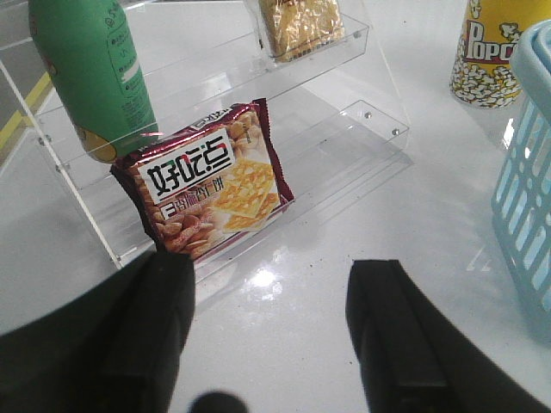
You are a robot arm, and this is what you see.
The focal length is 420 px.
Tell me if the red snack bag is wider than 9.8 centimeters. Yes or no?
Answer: Yes.
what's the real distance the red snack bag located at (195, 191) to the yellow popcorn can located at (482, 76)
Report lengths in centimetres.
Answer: 39.9 centimeters.
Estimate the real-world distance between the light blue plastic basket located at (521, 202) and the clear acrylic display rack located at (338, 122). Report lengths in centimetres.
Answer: 24.9 centimeters.
